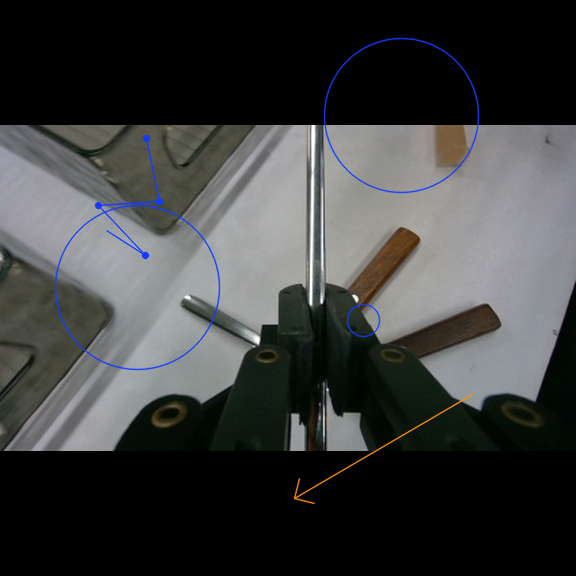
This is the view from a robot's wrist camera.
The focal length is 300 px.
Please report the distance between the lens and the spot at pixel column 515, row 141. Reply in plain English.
8.7 inches, roughly.
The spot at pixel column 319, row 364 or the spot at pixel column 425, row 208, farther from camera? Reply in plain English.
The spot at pixel column 425, row 208 is further away.
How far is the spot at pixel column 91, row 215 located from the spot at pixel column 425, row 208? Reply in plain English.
Estimated: 9.3 inches.
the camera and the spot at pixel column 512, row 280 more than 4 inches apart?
yes
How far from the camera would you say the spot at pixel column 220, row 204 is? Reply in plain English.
Depth: 8.3 inches.
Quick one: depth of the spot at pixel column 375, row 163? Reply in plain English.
8.6 inches.
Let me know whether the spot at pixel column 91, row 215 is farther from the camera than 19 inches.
no
